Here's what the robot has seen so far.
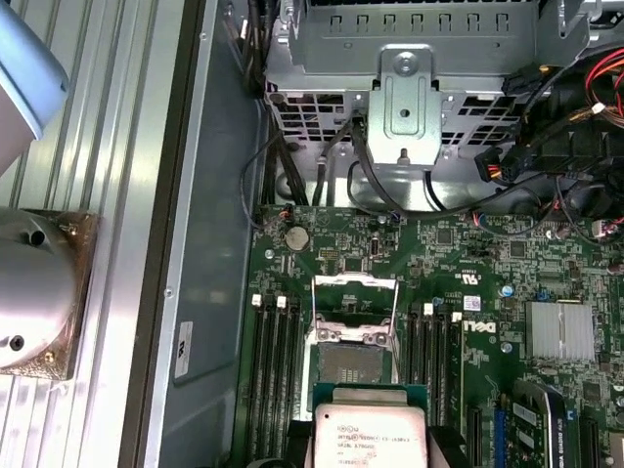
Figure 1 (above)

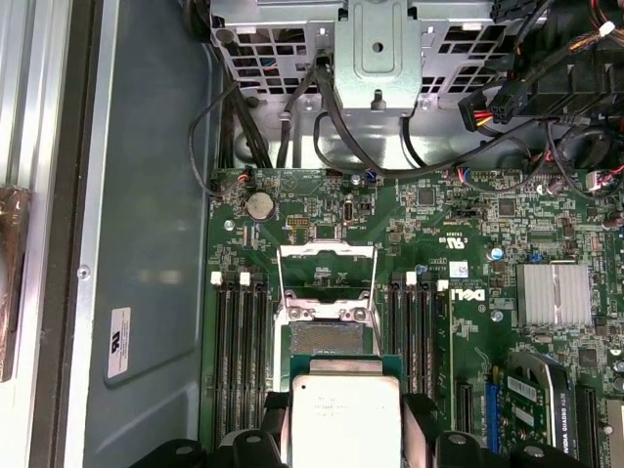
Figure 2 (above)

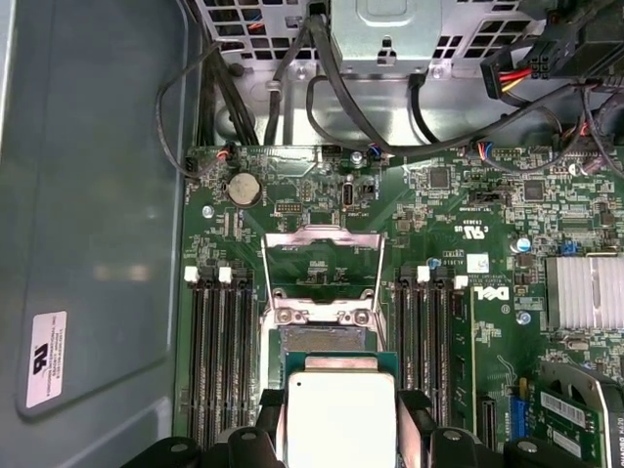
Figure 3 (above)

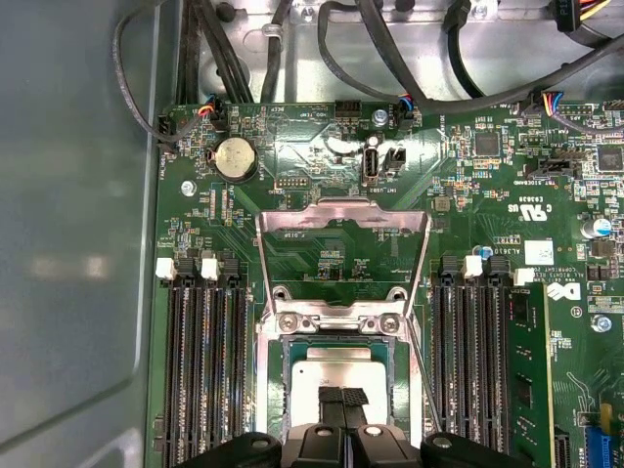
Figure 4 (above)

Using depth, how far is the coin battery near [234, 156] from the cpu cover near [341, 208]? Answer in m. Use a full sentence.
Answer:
The straight-line distance between the coin battery near [234, 156] and the cpu cover near [341, 208] is 0.079 m.
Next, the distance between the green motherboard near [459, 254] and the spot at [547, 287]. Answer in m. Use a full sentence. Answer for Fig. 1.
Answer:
The green motherboard near [459, 254] and the spot at [547, 287] are 0.075 m apart.
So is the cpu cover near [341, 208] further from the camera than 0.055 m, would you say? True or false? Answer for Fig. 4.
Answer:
true
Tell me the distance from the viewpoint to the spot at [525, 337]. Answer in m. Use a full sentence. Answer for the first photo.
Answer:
The estimated depth of the spot at [525, 337] from the camera is 0.303 m.
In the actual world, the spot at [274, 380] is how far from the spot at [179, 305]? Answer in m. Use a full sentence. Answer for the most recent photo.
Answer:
Between the spot at [274, 380] and the spot at [179, 305], the distance is 0.057 m.
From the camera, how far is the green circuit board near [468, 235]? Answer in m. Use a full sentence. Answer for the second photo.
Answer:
In camera coordinates, the green circuit board near [468, 235] has a depth of 0.281 m.
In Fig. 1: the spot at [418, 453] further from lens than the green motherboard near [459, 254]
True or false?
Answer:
false
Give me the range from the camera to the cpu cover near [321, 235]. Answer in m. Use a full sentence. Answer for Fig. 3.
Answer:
Seen from the camera, the cpu cover near [321, 235] lies at a depth of 0.238 m.
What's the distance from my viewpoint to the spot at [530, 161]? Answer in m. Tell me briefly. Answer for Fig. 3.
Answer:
The spot at [530, 161] sits 0.242 m from the camera.
